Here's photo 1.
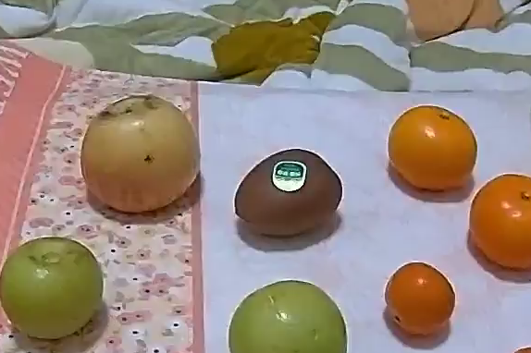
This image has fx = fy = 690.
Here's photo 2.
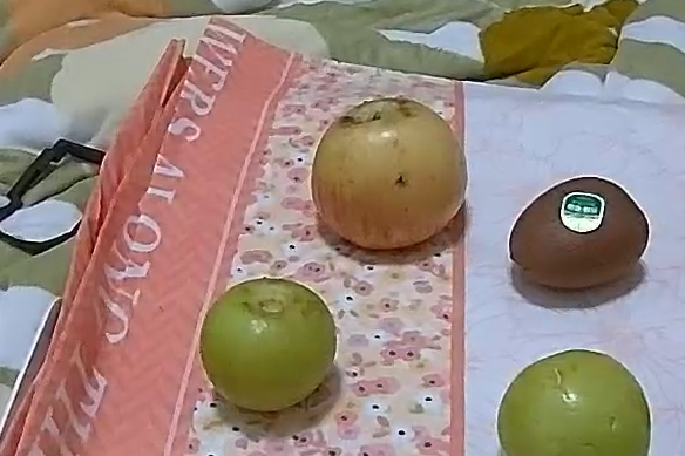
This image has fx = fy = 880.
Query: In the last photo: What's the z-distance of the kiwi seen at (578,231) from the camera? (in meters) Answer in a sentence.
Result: The kiwi seen at (578,231) sits 0.377 metres from the camera.
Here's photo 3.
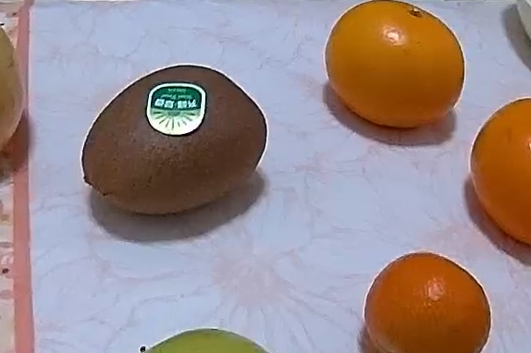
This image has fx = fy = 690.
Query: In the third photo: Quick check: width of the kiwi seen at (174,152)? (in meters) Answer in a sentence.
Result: The true width of the kiwi seen at (174,152) is 0.059 metres.
